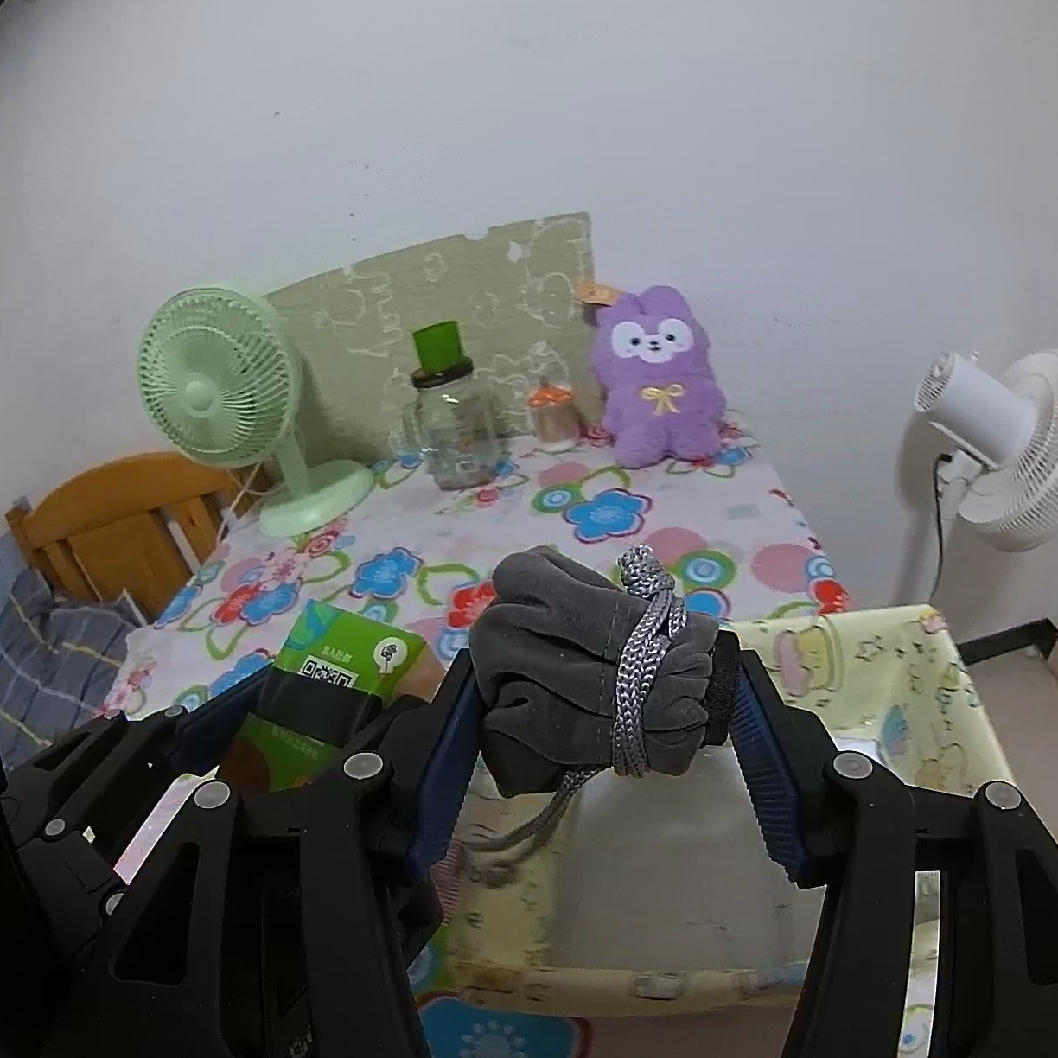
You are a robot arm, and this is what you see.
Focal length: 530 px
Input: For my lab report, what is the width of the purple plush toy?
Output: 12.2 centimetres
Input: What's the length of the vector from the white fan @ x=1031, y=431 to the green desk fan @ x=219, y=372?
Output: 92.9 centimetres
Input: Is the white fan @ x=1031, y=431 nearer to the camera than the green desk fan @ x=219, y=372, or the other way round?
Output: the green desk fan
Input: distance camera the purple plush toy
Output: 55.6 centimetres
